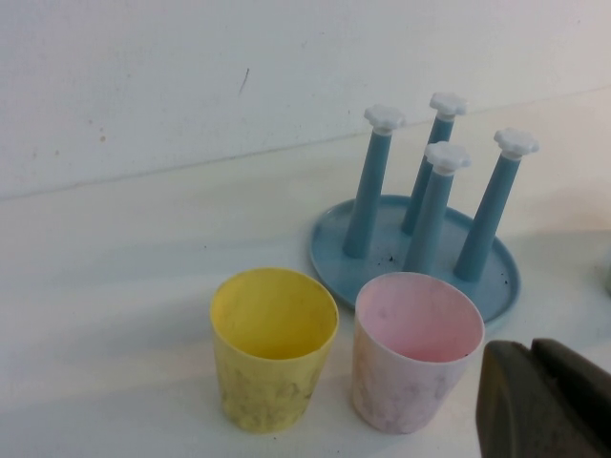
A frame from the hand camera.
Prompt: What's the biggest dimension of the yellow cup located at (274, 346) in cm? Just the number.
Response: 10.0

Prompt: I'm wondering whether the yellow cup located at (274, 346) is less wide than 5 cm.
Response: No

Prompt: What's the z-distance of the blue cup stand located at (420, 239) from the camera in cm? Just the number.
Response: 46.6

